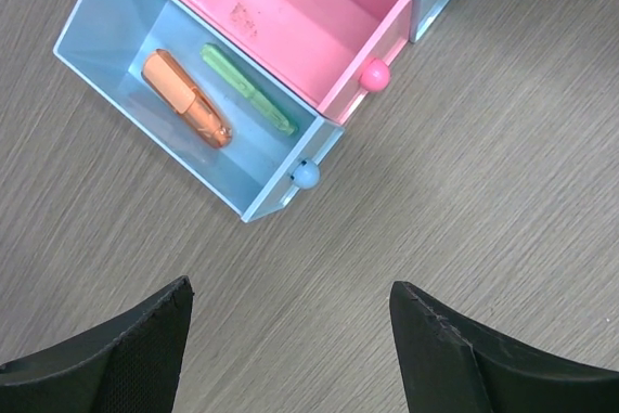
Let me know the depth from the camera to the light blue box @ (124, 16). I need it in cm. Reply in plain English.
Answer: From the viewpoint of this photo, the light blue box @ (124, 16) is 28.8 centimetres away.
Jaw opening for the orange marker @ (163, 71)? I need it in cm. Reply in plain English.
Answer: For the orange marker @ (163, 71), the width is 2.4 centimetres.
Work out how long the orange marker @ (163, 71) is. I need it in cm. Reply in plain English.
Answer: The longest visible dimension of the orange marker @ (163, 71) is 8.4 centimetres.
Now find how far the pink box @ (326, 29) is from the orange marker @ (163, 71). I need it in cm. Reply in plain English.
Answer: The distance separating the orange marker @ (163, 71) and the pink box @ (326, 29) is roughly 12.1 centimetres.
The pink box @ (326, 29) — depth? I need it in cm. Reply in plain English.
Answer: Looking through the camera, the pink box @ (326, 29) is about 29.3 centimetres away.
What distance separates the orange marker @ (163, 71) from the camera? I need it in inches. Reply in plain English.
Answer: Along the camera's viewing axis, the orange marker @ (163, 71) is 12.0 inches out.
